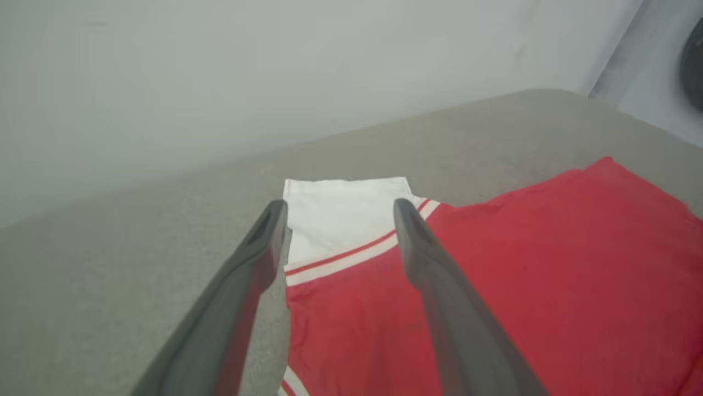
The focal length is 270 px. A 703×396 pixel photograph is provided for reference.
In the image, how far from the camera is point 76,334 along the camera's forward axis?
0.194 meters

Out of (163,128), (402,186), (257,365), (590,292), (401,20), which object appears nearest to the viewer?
(257,365)

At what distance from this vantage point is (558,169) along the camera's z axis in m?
0.327

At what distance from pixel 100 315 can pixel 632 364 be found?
0.394 metres

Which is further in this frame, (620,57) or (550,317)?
(620,57)

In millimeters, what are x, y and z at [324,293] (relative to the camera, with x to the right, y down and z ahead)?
(-20, 81, 207)

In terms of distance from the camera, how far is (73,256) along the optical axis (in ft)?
0.828

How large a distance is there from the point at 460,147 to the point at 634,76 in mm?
1106

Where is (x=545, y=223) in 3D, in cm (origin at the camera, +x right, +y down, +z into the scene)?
(19.1, 3.4, 26.1)

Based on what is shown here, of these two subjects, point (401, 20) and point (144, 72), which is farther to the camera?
point (401, 20)

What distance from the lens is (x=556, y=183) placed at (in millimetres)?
302

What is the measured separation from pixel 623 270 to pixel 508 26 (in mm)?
616

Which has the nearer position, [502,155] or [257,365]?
[257,365]

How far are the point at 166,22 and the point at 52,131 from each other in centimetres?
23.4

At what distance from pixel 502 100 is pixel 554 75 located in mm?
526

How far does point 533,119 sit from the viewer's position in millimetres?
425

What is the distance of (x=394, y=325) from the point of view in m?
0.192

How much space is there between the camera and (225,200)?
306 millimetres

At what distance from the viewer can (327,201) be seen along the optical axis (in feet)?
0.943

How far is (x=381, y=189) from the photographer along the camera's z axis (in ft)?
0.974

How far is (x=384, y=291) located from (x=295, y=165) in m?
0.206

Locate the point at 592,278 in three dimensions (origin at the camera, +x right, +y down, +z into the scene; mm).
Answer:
(202, 75, 217)

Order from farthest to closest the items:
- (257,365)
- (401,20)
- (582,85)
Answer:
1. (582,85)
2. (401,20)
3. (257,365)
